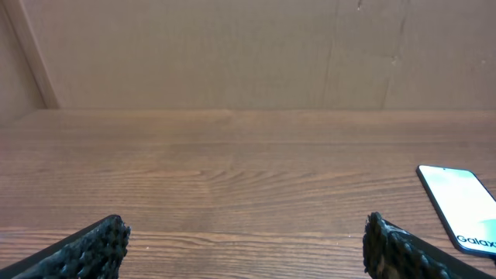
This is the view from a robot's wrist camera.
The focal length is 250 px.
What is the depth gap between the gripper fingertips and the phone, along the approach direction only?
approx. 19.0 centimeters
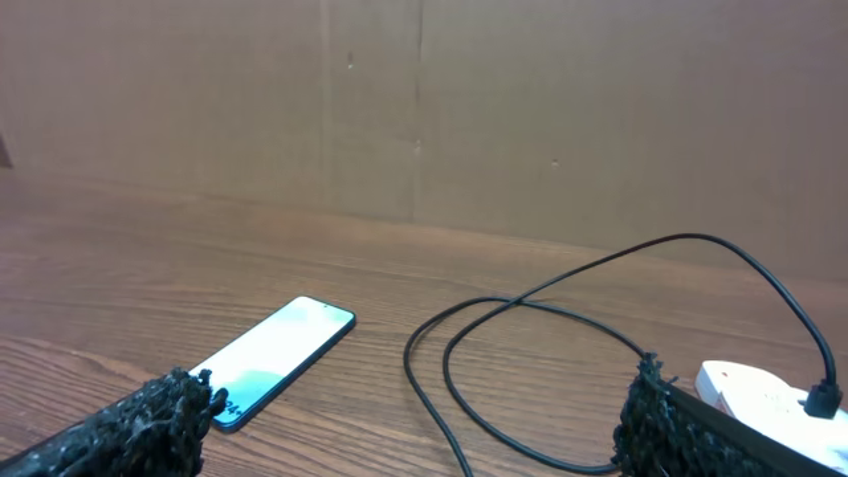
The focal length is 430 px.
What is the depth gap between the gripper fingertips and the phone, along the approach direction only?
approx. 20.9 centimeters
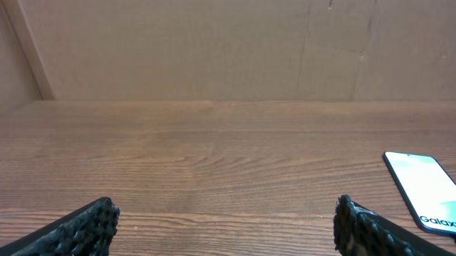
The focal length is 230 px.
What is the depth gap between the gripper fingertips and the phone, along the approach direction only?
approx. 19.0 centimeters
